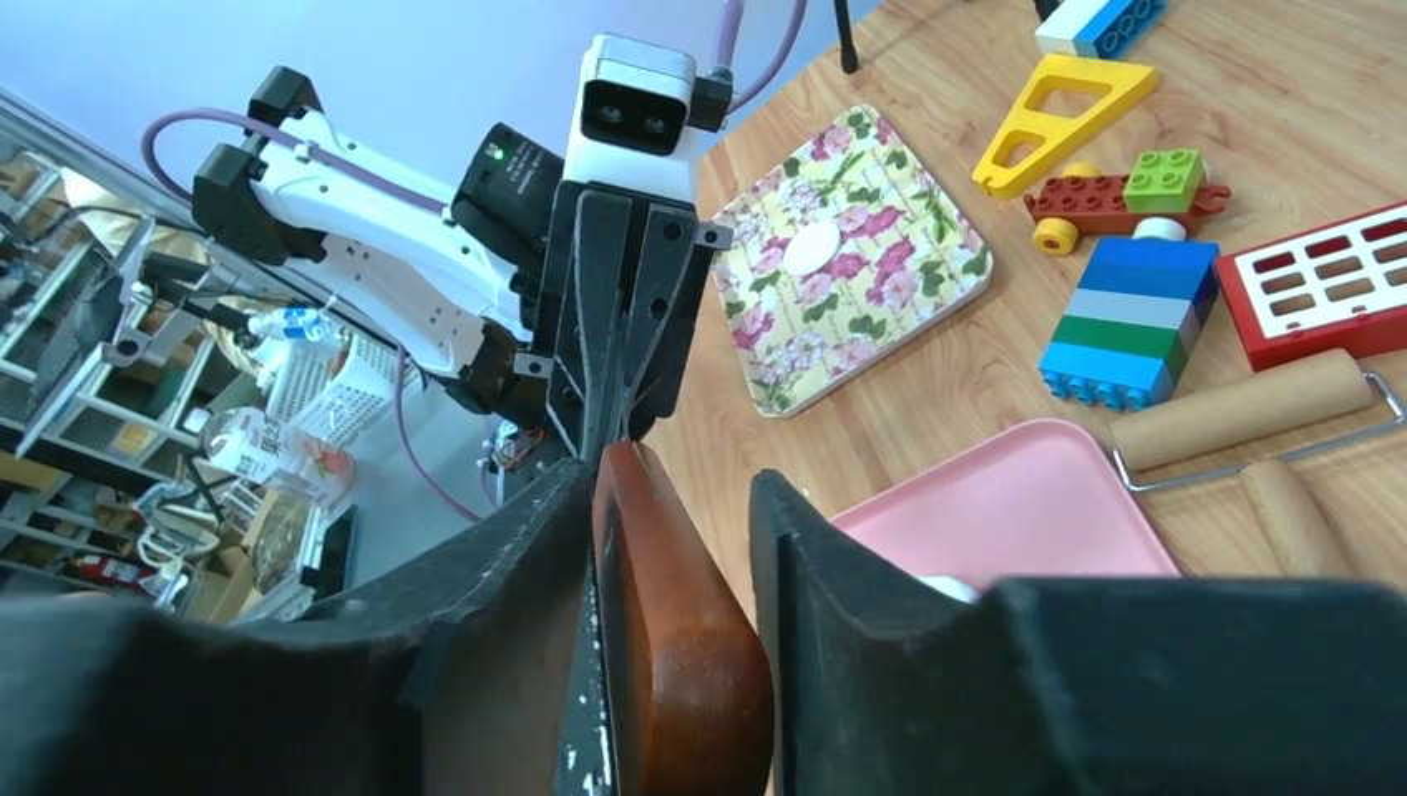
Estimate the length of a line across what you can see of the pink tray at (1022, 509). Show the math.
Real size ~ 17.3 cm
Edges: (839, 514), (1131, 496)
Size in pixels = sqrt((1131 - 839)**2 + (514 - 496)**2) = 293 px
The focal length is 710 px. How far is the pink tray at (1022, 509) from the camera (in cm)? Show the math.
Depth = focal length * real size / size in pixels = 710 * 17.3 / 293 = 41.9 cm
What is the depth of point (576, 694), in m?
0.58
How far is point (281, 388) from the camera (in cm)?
123.5
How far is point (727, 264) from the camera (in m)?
0.73
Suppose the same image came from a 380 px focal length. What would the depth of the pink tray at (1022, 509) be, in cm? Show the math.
Depth = focal length * real size / size in pixels = 380 * 17.3 / 293 = 22.4 cm
